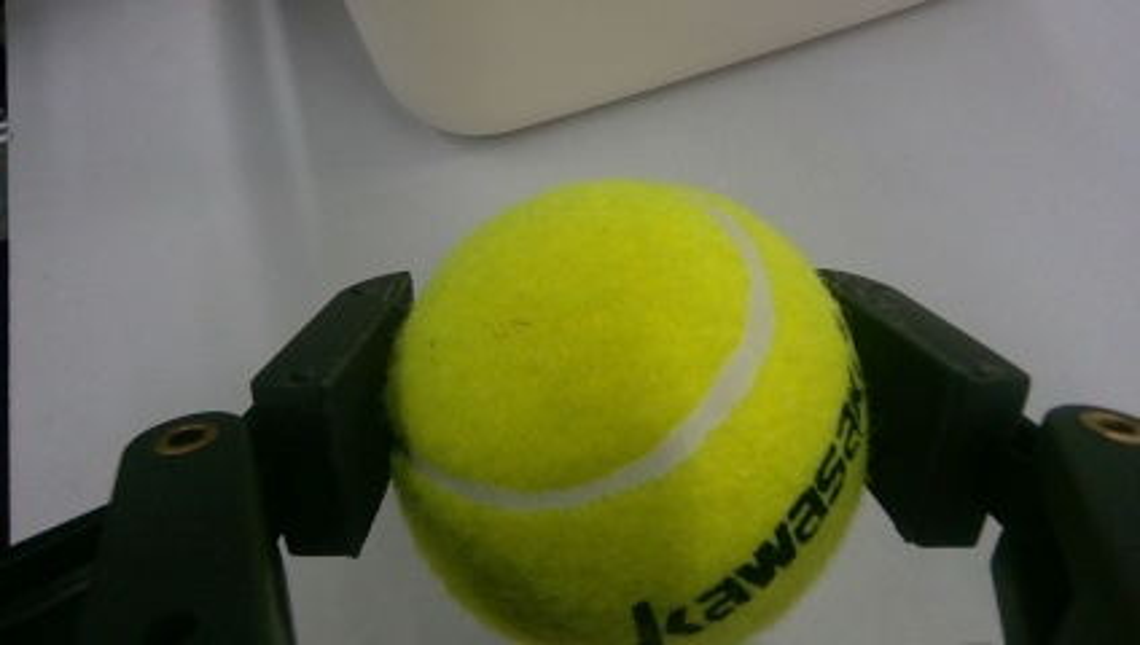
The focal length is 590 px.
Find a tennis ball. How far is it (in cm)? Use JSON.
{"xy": [622, 396], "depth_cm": 6.8}
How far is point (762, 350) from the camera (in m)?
0.07
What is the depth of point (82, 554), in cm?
6.1
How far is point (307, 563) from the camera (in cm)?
14.6
